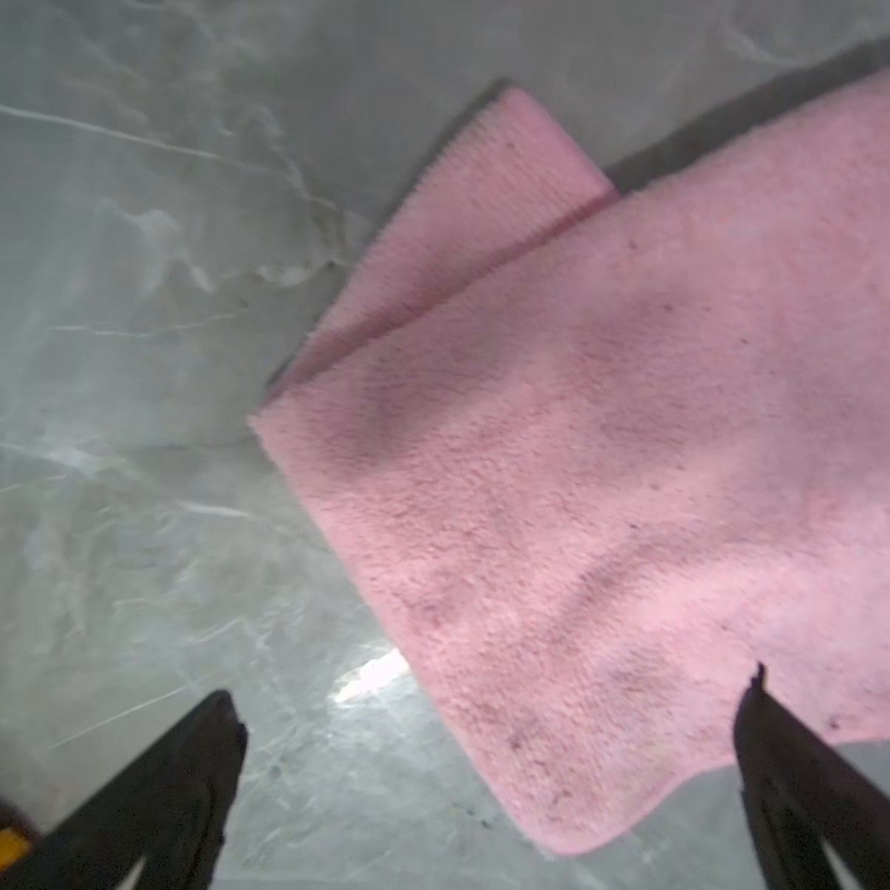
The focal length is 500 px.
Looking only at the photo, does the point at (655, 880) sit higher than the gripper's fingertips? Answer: no
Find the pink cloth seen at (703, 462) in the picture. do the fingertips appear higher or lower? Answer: lower
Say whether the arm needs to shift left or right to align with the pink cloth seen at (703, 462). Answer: right
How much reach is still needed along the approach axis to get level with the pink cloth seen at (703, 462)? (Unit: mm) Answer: 46
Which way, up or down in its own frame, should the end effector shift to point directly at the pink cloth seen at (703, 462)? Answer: up
